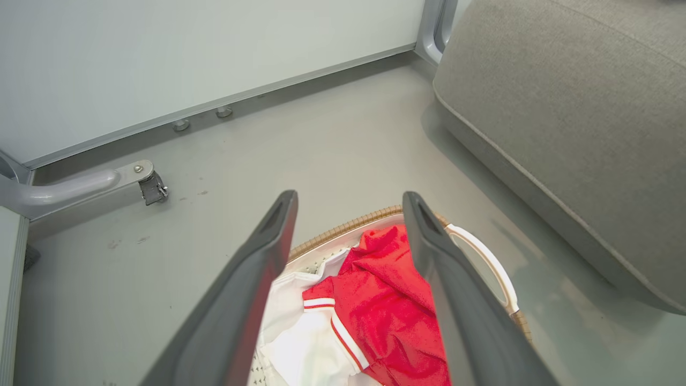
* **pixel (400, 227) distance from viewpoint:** 33.9 cm
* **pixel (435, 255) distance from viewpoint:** 7.6 cm
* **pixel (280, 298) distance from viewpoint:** 31.5 cm
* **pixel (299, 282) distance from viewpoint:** 32.9 cm
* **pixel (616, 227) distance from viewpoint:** 33.3 cm
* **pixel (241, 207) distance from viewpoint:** 50.6 cm
